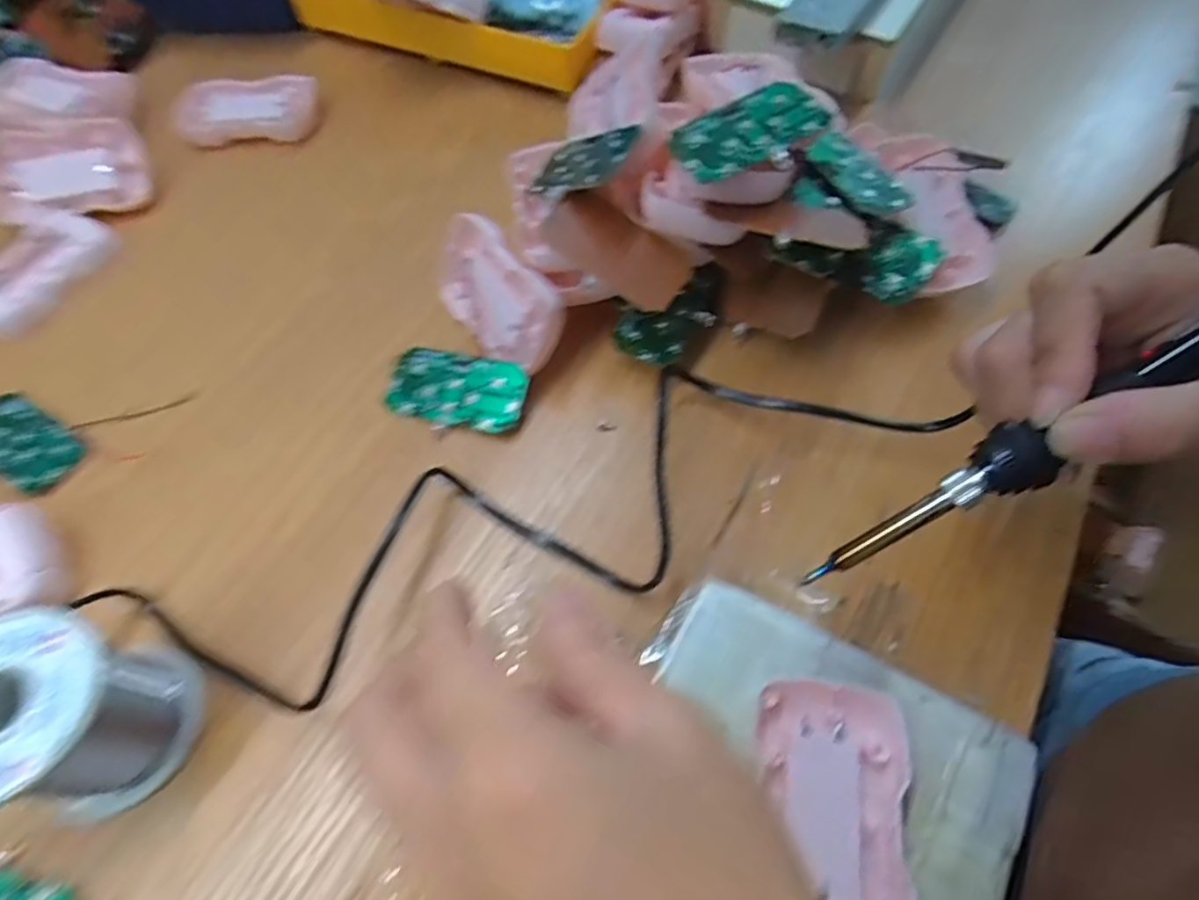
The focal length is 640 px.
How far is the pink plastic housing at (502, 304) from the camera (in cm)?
33.6
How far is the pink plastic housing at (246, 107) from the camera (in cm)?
44.5
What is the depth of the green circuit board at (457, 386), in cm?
33.3
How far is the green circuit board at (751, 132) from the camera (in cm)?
28.8
